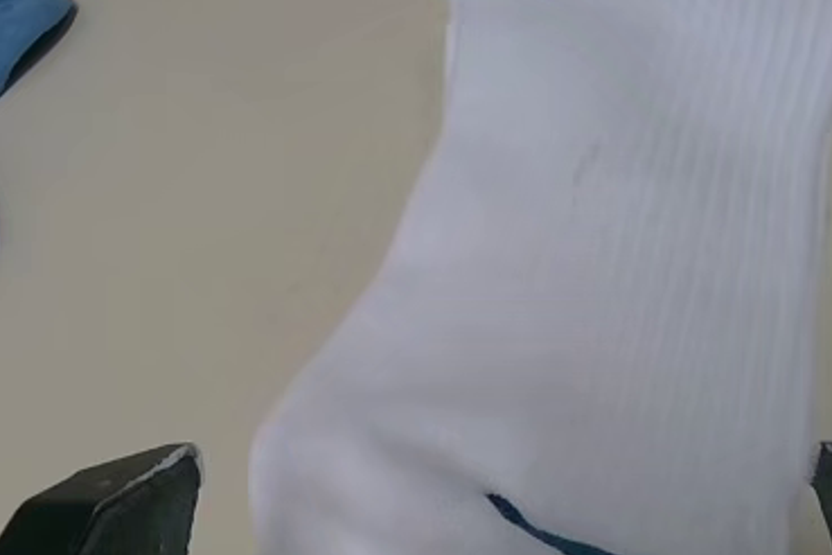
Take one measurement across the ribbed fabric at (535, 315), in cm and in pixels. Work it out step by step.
Real size ~ 8.0 cm
Endpoints: (367, 292), (812, 355)
Size in pixels = sqrt((812 - 367)**2 + (355 - 292)**2) = 449 px
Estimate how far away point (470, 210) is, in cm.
17.6
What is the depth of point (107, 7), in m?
0.307
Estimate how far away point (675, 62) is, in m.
0.181
